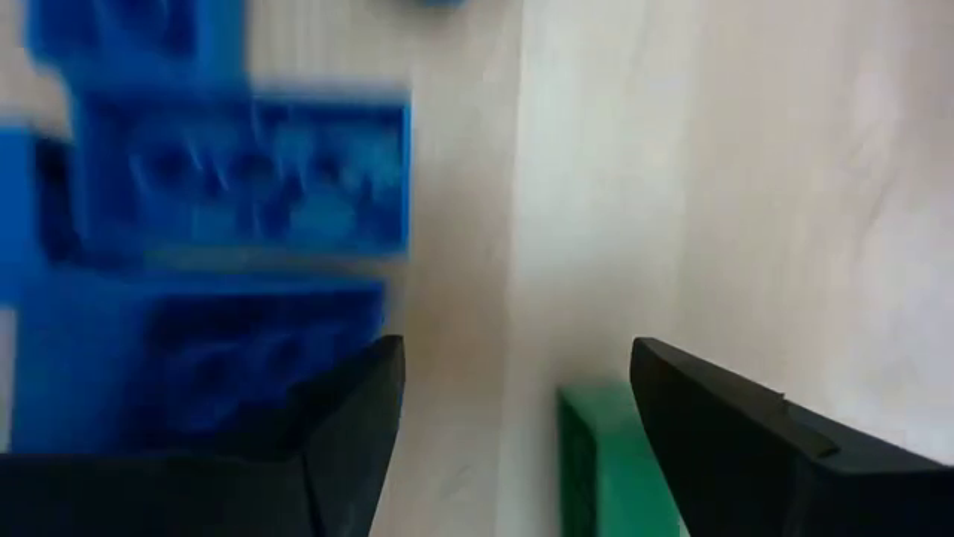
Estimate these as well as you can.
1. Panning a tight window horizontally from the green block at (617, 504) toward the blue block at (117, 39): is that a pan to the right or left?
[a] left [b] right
a
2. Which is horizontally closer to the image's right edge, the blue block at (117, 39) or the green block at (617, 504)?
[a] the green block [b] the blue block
a
